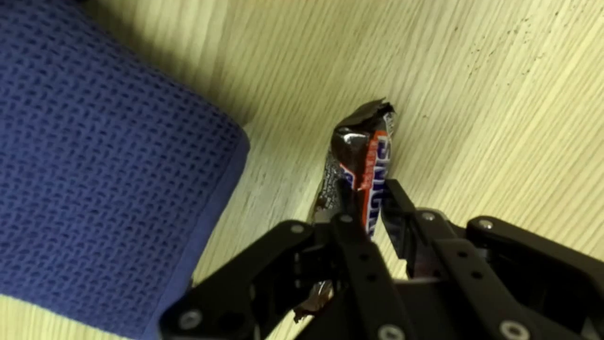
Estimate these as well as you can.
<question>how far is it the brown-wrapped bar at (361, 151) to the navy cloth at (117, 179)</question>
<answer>The Euclidean distance from the brown-wrapped bar at (361, 151) to the navy cloth at (117, 179) measures 3.9 inches.</answer>
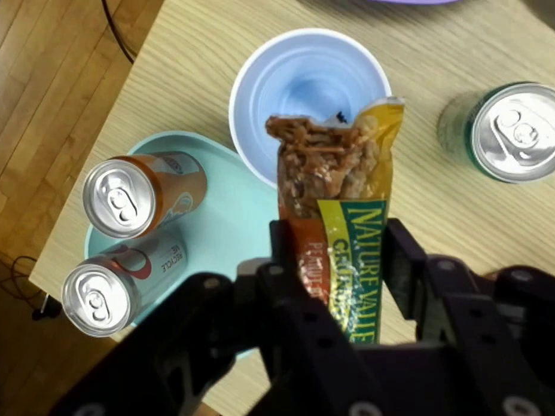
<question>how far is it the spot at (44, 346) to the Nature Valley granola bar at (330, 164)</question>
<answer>The Euclidean distance from the spot at (44, 346) to the Nature Valley granola bar at (330, 164) measures 57.9 inches.</answer>
